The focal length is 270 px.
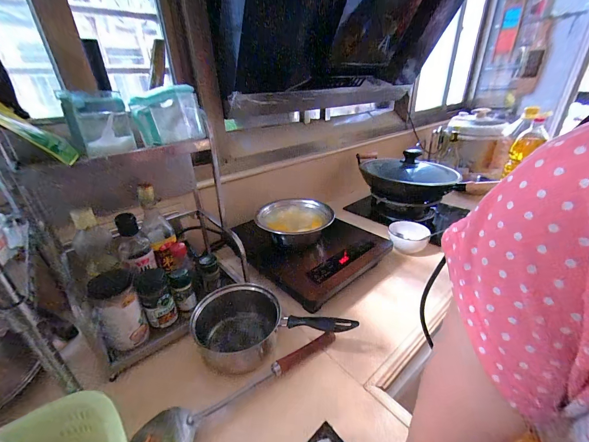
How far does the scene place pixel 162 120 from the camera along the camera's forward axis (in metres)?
0.471

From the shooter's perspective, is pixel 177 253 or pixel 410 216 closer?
pixel 177 253

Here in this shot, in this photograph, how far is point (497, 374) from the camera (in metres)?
0.176

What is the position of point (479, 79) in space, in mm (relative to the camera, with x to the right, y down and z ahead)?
(1247, -953, 1788)

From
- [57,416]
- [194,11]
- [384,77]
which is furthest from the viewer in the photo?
[384,77]

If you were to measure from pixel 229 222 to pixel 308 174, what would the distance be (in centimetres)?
36.4

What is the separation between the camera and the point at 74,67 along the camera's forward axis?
1.681ft

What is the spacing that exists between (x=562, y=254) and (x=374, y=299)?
513mm

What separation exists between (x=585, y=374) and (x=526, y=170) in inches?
4.55

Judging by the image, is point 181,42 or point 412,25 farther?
point 412,25

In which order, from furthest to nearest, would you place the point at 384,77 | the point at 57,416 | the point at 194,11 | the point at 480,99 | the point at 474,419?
1. the point at 480,99
2. the point at 384,77
3. the point at 194,11
4. the point at 57,416
5. the point at 474,419

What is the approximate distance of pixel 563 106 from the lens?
1607 mm

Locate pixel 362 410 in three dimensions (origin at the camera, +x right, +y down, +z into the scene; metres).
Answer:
(0.106, 0.294, 0.413)

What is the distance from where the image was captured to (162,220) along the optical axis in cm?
58.2

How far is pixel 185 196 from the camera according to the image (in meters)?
0.703

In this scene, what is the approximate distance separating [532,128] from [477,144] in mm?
235

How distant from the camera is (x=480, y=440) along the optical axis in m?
0.205

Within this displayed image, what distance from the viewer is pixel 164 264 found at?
58.6cm

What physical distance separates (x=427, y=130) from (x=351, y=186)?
0.713 metres

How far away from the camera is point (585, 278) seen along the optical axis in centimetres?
13.1

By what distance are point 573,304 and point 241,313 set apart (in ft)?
1.750

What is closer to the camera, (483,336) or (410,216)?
(483,336)

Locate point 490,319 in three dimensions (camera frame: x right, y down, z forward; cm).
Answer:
(12.7, 6.4, 17.1)
